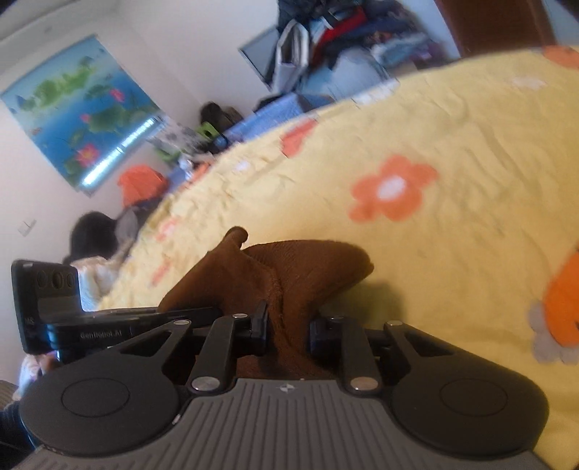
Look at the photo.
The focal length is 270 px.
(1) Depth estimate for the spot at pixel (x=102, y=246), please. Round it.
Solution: Estimated at 89 centimetres.
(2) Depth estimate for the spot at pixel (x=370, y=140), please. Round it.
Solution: Estimated at 34 centimetres.
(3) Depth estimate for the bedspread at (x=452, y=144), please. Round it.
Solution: Estimated at 23 centimetres.
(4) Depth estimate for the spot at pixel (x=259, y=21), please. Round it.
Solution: Estimated at 175 centimetres.
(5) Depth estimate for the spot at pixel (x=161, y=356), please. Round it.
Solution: Estimated at 6 centimetres.
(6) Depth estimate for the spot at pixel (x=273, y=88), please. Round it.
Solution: Estimated at 204 centimetres.
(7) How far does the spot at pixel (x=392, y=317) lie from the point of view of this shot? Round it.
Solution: 16 centimetres.
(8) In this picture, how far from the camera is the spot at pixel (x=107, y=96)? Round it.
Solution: Approximately 189 centimetres.
